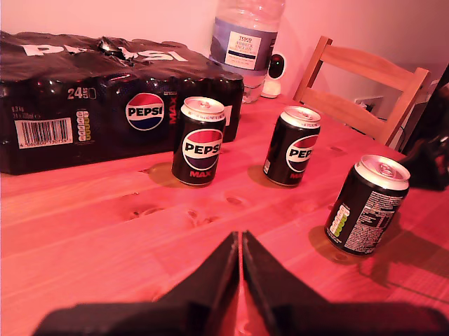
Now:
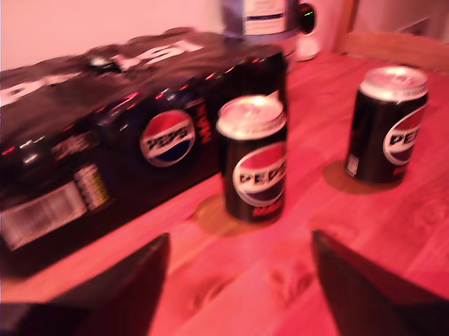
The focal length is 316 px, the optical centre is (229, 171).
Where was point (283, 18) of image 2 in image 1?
[255, 60]
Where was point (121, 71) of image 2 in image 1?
[122, 58]
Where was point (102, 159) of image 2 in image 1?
[95, 109]
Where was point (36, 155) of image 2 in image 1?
[55, 90]
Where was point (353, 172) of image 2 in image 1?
[265, 171]
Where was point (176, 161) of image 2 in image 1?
[147, 129]
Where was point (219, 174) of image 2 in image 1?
[174, 150]
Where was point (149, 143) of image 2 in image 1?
[132, 109]
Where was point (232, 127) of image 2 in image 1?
[189, 111]
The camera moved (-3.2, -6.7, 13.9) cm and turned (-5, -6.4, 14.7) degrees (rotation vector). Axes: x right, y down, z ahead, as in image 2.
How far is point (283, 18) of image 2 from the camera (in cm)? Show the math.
Match in image 1: (255, 60)
Lens distortion: small
Without the rotation = (255, 60) rotated by (5, 6.4, -14.7) degrees = (258, 19)
Parallax in x = 258 - 283 = -25 px
Pixels from centre = 258 - 229 = 29 px
Depth = (focal length * move right - pixels from centre * move ahead) / parallax = (316 * (-3.2) - 29 * 13.9) / (-25) = (-1011.2 - 403.1) / (-25) = -1414.3 / (-25) = 56.6 cm
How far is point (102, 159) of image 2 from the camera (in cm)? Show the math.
Match in image 1: (95, 109)
Lens distortion: small
Without the rotation = (95, 109) rotated by (5, 6.4, -14.7) degrees = (119, 114)
Parallax in y = 114 - 159 = -45 px
Pixels from centre = 114 - 171 = -57 px
Depth = (focal length * move down - pixels from centre * move ahead) / parallax = (316 * (-6.7) - (-57) * 13.9) / (-45) = (-2117.2 - (-792.3)) / (-45) = -1324.9 / (-45) = 29.4 cm
